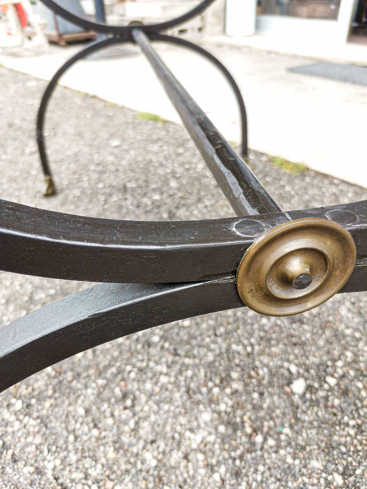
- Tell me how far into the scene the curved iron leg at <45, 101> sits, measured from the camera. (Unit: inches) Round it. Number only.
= 55
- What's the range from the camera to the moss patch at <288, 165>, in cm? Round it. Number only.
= 159
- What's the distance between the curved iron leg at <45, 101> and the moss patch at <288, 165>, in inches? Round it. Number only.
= 28
